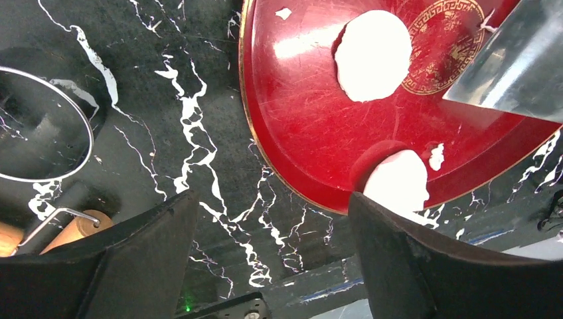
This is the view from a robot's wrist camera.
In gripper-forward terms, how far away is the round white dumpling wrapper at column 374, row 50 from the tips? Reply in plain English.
Looks like 10.3 centimeters.

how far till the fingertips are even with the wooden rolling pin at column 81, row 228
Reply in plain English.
About 1.5 centimeters, forward only.

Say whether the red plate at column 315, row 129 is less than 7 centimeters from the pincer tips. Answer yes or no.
no

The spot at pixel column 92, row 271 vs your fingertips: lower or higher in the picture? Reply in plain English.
The spot at pixel column 92, row 271 is lower in the picture.

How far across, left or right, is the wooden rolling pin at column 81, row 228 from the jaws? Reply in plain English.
Roughly 14.3 centimeters to the left.

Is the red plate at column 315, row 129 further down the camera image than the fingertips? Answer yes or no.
No.

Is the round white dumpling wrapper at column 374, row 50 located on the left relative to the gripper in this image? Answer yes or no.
no

